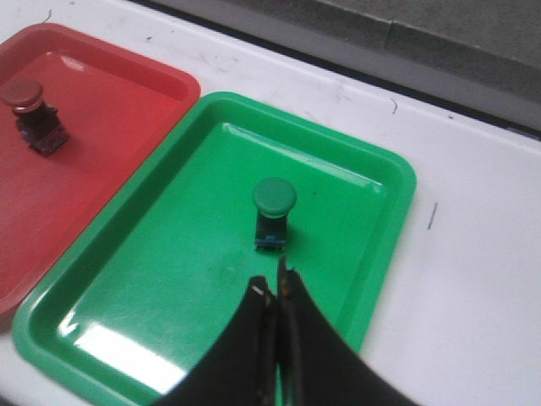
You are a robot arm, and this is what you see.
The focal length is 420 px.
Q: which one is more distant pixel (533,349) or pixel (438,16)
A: Pixel (438,16)
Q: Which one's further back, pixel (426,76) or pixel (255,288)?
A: Pixel (426,76)
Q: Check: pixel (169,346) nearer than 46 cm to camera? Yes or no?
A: Yes
